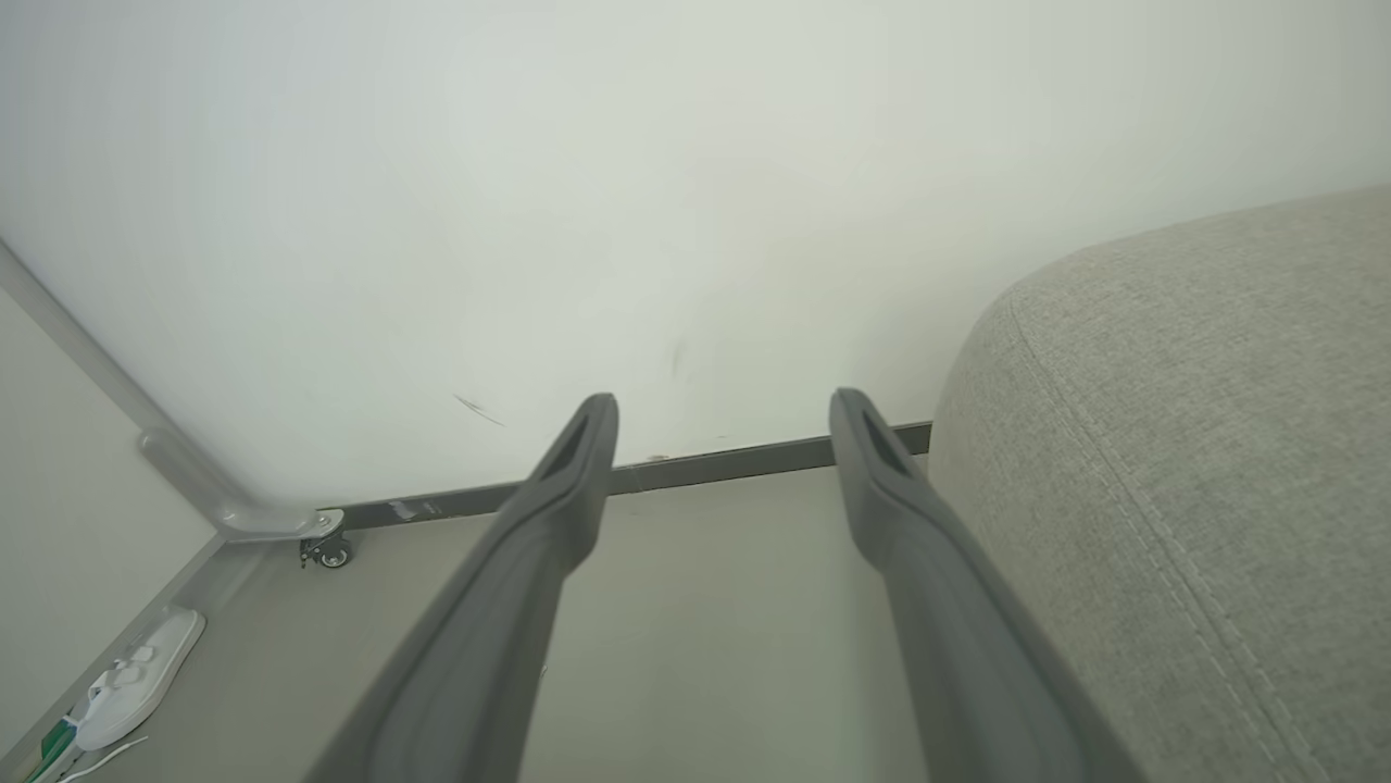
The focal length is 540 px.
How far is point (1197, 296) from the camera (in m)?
0.20
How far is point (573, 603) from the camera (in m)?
0.60
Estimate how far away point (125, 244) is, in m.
0.56
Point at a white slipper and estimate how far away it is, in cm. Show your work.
Pixel: (140, 674)
Edge pixels: (117, 659), (160, 702)
Apparent size = √((160 − 117)² + (702 − 659)²) = 61 px
True size ≈ 7.4 cm
Depth = focal length × true size ÷ apparent size = 540 × 7.4 ÷ 61 = 65.5 cm
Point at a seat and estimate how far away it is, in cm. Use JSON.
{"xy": [1197, 489], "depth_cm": 15.1}
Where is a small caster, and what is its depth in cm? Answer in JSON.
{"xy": [326, 551], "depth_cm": 74.0}
